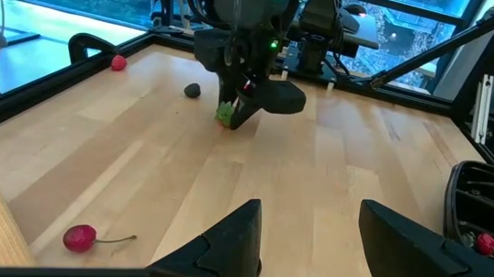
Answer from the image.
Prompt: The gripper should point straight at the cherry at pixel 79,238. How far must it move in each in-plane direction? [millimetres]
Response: 167 mm to the left and 82 mm down, roughly.

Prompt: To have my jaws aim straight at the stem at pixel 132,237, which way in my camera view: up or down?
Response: Nudge it down.

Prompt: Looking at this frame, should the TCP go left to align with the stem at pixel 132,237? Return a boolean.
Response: True

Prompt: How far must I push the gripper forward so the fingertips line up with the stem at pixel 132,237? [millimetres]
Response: Roughly 127 mm.

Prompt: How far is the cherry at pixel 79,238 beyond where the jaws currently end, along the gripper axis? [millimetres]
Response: It's 100 mm.

